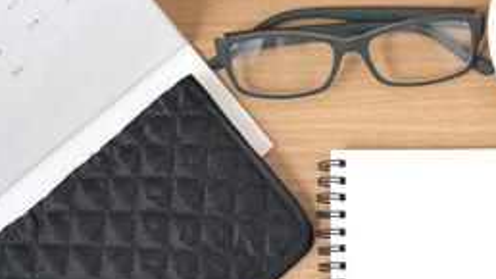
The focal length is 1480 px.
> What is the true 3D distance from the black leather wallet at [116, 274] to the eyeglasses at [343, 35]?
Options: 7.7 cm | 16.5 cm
16.5 cm
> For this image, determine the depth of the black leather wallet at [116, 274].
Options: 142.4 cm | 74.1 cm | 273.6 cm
74.1 cm
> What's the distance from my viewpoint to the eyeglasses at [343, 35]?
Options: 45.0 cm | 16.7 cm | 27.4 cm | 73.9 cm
73.9 cm
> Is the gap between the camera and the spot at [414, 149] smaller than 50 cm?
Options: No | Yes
No
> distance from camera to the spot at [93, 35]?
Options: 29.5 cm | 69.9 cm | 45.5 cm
69.9 cm
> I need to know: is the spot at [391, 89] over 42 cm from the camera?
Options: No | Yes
Yes
